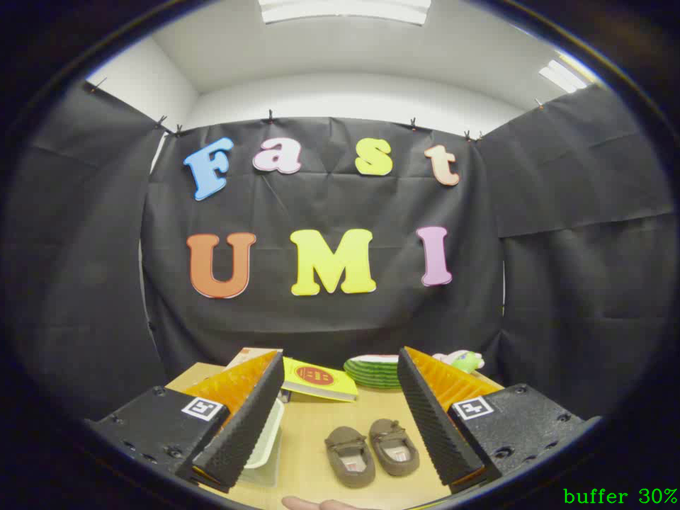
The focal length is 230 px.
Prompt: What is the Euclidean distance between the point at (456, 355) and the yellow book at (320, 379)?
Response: roughly 48.9 centimeters

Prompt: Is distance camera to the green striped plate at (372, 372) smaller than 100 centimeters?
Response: yep

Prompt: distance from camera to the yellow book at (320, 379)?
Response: roughly 66.3 centimeters

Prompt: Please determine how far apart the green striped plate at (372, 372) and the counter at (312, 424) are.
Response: roughly 28.6 centimeters

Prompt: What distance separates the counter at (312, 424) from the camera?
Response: roughly 47.7 centimeters

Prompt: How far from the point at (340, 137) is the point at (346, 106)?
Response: roughly 33.5 centimeters

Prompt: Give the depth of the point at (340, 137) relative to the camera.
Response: roughly 110.1 centimeters

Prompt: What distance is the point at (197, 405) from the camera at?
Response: roughly 6.0 centimeters

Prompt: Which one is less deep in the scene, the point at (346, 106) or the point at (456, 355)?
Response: the point at (456, 355)

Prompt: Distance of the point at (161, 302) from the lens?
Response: roughly 88.3 centimeters

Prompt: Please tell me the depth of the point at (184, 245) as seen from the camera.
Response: roughly 96.1 centimeters

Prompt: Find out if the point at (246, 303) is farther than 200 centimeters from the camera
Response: nope

